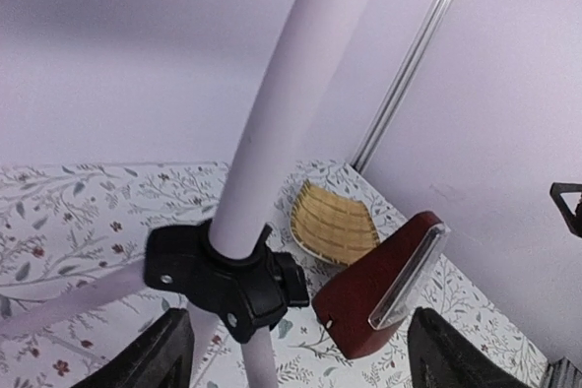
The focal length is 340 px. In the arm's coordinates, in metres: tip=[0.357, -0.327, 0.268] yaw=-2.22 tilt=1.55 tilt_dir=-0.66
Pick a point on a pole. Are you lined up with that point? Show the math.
Pole: pixel (284, 94)
Where the gripper would land if it went straight down: (251, 387)
Offset right in the image ≈ -0.029 m (measured parallel to the ground, though from here the point appears right of the landing spot)
Offset up in the image ≈ 0.030 m
Image right, in the arm's axes = (cos(yaw), sin(yaw)) = (cos(-2.22), sin(-2.22)) = (-0.605, -0.797)
Image up, in the arm's axes = (-sin(yaw), cos(yaw)) = (0.797, -0.605)
Move = offset right × image right + offset up × image up = -0.029 × (-0.605, -0.797) + 0.030 × (0.797, -0.605) = (0.041, 0.005) m
Goal = tip + move = (0.357, -0.327) + (0.041, 0.005) = (0.398, -0.322) m
Distance to move = √(0.041² + 0.005²) = 0.041 m
Lined up (within 0.02 m)? 0.041 ≥ 0.02, so no
